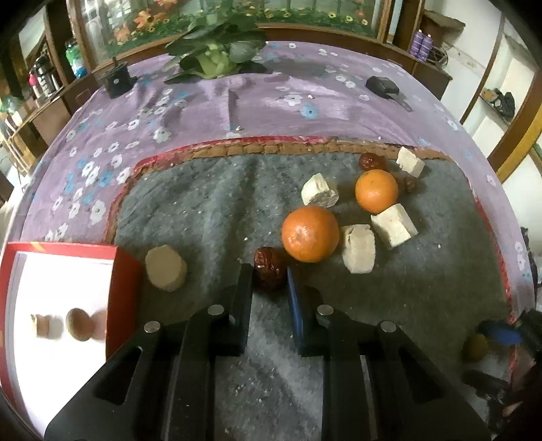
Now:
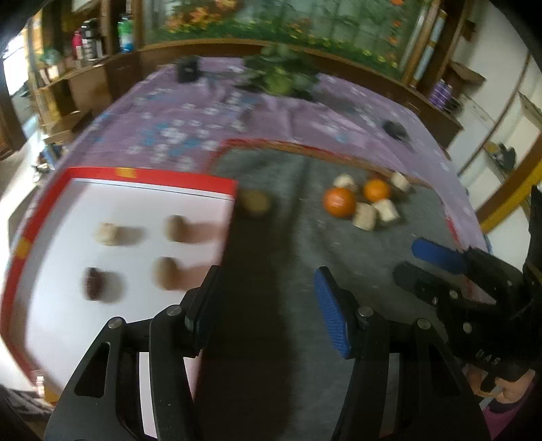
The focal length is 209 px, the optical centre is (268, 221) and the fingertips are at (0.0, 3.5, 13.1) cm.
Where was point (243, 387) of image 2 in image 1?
out of view
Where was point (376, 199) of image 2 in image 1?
[377, 208]
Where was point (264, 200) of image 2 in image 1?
[174, 261]
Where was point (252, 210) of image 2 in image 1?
[159, 282]
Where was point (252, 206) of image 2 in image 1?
[156, 276]
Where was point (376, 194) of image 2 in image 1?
[376, 198]
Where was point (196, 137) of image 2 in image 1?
[111, 167]
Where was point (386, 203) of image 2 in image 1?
[394, 213]
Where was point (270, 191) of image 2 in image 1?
[188, 238]
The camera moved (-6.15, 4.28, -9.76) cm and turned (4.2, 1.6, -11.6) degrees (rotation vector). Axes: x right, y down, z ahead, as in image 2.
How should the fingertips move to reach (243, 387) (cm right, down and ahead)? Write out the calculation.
Same point in image 1: out of view, so can't triangulate
Depth ≈ 12.6 cm
Right of the camera ≈ -2.0 cm
Down from the camera ≈ 13.0 cm
Offset = (right, down, depth) − fingertips = (-2.0, 13.0, 12.6) − (0.0, 3.5, 13.1) = (-2.0, 9.5, -0.5) cm
Between the fingers? no
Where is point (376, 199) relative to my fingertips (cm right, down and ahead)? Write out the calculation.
Same point in image 1: (377, 208)
Lens distortion: too large to triangulate
Depth ≈ 23.7 cm
Right of the camera ≈ 13.6 cm
Down from the camera ≈ -2.8 cm
Offset = (right, down, depth) − fingertips = (13.6, -2.8, 23.7) − (0.0, 3.5, 13.1) = (13.6, -6.3, 10.6) cm
Between the fingers? no
